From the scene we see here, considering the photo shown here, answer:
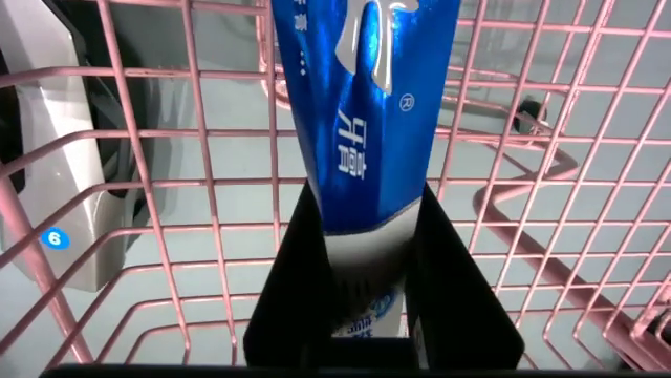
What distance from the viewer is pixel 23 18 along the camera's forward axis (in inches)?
17.65

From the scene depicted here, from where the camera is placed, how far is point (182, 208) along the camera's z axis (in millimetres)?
834

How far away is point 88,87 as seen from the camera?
20.22 inches

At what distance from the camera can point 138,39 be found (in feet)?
2.20

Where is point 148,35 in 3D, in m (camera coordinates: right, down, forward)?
(-0.356, -0.304, 0.672)

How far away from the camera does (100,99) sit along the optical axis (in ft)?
1.72

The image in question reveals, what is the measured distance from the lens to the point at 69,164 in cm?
55.0

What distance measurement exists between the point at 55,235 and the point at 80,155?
0.17m

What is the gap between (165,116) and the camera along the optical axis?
2.432 ft

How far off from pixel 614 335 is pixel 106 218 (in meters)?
0.71

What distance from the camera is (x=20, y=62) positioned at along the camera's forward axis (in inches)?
18.48

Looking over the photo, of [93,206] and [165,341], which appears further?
[165,341]

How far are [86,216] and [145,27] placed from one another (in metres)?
0.37

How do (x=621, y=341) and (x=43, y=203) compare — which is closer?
(x=621, y=341)

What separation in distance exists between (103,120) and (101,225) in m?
0.19

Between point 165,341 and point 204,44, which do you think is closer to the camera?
point 204,44

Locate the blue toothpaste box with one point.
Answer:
(361,95)

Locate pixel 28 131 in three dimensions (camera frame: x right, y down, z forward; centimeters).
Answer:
(-45.1, -8.8, 51.7)
